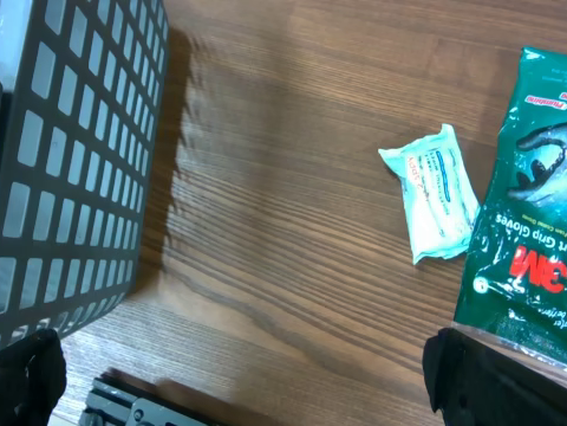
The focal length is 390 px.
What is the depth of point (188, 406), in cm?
39.1
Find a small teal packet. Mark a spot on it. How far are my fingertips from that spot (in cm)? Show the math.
Where the fingertips would meet: pixel (246, 349), depth ≈ 9.5 cm
Small teal packet: pixel (427, 165), depth ≈ 36.2 cm
Ahead = object depth - fingertip depth = 36.2 - 9.5 = 26.7 cm
Right of the fingertips ≈ 16.9 cm
Down from the fingertips ≈ -8.0 cm
Straight-line distance = √(ahead² + right² + down²) = √(26.7² + 16.9² + (-8.0)²) = 32.6 cm
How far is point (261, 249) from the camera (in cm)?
40.6
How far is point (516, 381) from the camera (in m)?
0.068
